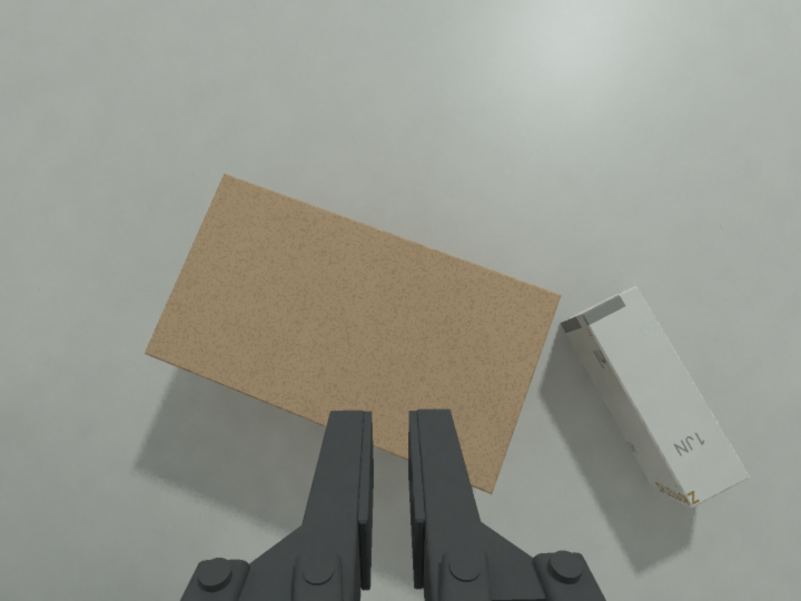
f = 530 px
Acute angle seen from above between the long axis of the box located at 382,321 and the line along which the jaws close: 22 deg
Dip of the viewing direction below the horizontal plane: 81 deg
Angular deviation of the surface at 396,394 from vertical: 90 deg
